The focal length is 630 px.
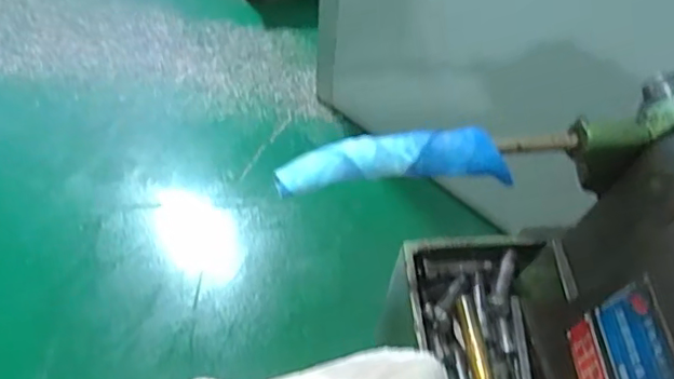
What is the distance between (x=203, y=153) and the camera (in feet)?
5.247

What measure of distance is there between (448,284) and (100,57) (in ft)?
4.796

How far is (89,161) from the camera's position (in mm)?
1532

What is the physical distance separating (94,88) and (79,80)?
0.047 metres

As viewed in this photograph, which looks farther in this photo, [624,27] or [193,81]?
[193,81]

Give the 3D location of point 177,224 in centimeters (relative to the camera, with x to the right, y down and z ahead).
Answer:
(-37.3, 8.1, 148.3)

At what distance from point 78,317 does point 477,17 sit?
1.066 meters

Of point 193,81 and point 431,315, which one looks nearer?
point 431,315

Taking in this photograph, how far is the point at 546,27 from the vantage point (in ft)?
4.192

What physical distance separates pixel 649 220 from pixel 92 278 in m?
1.243

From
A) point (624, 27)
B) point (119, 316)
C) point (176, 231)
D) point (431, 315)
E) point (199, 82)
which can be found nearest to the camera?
point (431, 315)

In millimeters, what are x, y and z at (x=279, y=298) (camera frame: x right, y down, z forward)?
(-125, 237, 1361)

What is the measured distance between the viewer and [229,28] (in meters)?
1.866

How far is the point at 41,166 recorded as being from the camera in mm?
1581

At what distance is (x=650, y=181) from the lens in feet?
1.407

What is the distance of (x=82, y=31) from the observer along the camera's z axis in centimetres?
180.8

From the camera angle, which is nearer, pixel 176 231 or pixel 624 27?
pixel 624 27

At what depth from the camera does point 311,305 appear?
1369 millimetres

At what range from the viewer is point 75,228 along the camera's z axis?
4.764 feet

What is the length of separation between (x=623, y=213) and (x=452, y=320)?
0.199 meters

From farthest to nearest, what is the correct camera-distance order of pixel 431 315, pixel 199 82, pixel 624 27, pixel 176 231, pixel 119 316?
pixel 199 82
pixel 176 231
pixel 119 316
pixel 624 27
pixel 431 315

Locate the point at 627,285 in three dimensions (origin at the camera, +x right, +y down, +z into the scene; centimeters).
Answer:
(20.6, 6.8, 44.0)

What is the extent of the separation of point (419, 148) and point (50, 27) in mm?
1736
